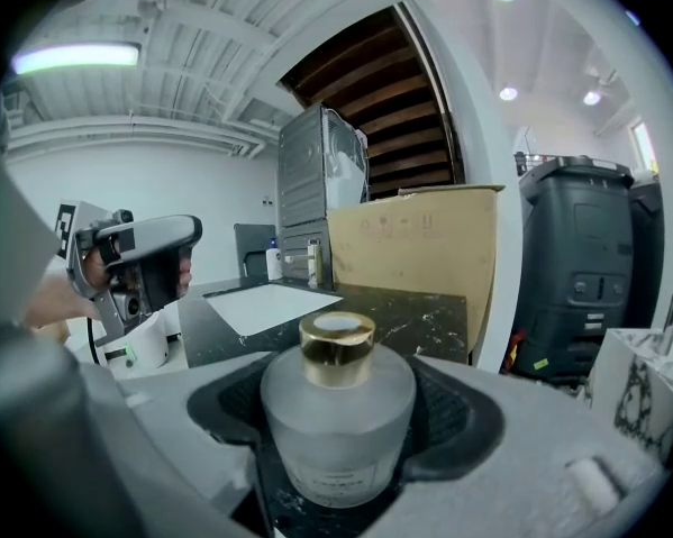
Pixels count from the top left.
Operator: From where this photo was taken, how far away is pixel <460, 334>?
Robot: approx. 21.3cm
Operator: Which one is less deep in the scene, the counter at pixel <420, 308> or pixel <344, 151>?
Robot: the counter at pixel <420, 308>
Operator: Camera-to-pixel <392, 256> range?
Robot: approx. 47.2cm
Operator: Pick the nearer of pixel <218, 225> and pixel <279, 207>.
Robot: pixel <279, 207>
